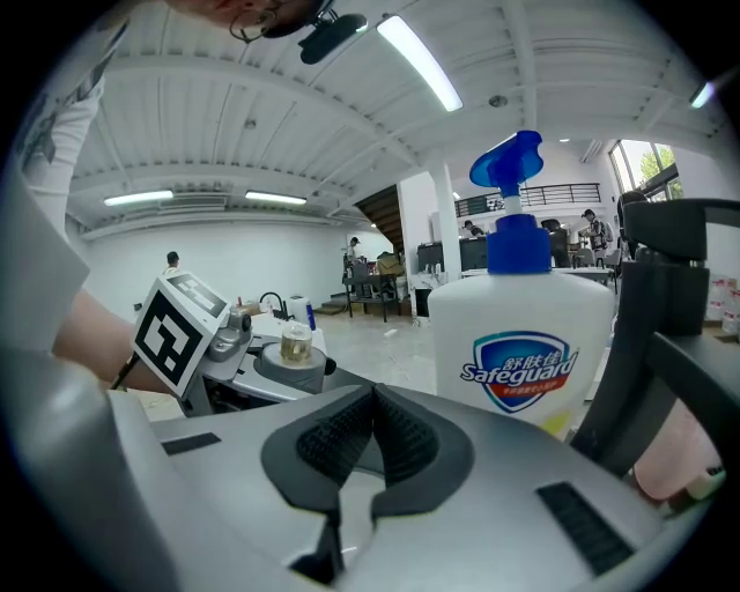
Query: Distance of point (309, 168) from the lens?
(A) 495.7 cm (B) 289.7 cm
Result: B
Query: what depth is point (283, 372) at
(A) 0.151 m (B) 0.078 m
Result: A
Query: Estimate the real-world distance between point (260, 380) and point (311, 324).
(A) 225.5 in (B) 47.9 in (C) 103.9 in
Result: B
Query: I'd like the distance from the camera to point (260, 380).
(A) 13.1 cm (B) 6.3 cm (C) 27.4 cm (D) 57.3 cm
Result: A
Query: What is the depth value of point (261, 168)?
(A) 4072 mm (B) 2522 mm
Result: B
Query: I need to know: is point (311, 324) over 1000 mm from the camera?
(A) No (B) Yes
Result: B
